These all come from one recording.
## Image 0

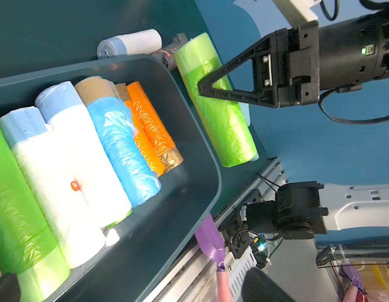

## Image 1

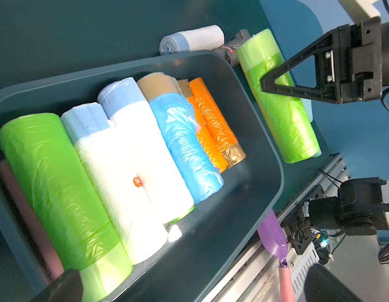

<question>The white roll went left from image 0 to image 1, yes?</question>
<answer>no</answer>
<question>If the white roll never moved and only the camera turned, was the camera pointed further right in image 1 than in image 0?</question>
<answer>no</answer>
